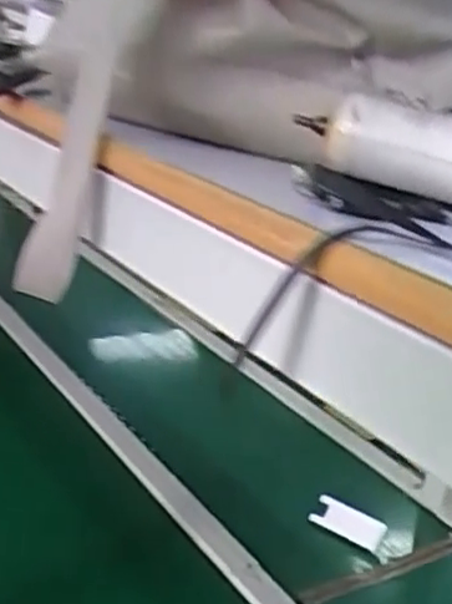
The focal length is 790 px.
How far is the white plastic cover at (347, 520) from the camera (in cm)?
105.3
